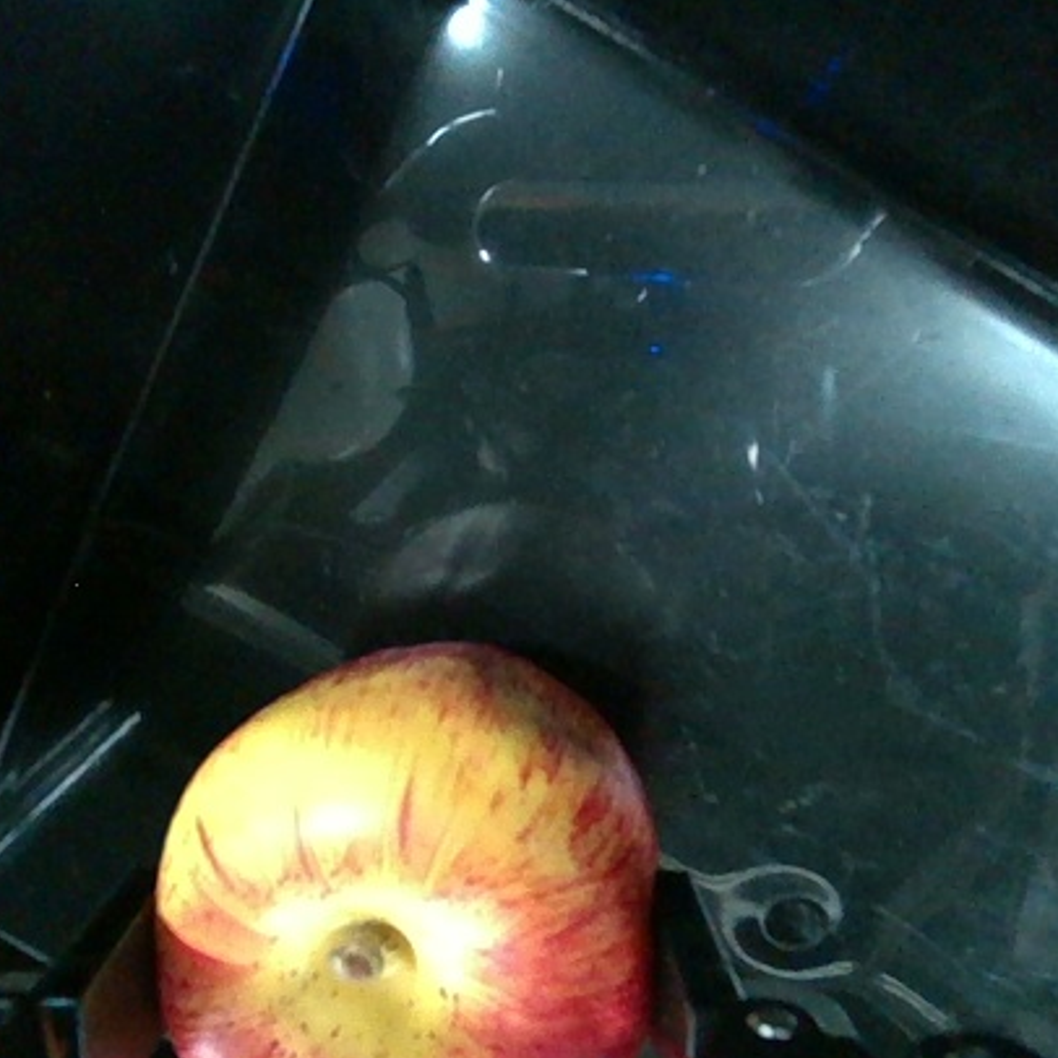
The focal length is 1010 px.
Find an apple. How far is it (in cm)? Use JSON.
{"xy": [407, 869], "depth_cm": 12.0}
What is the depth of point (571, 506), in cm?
16.7
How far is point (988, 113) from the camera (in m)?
0.134
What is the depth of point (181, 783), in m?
0.202
